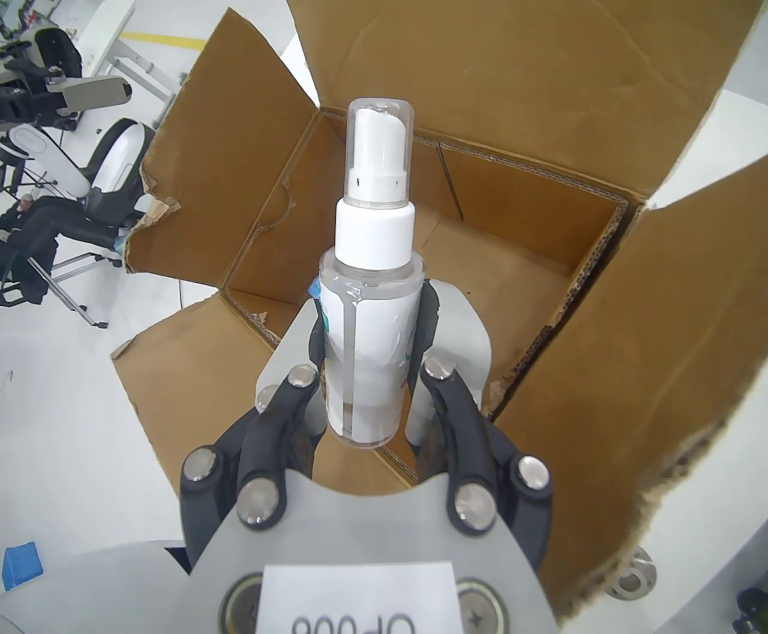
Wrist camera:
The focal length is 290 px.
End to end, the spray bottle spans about 136 millimeters.
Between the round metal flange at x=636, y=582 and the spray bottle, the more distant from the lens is the round metal flange.
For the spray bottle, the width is 38 millimeters.
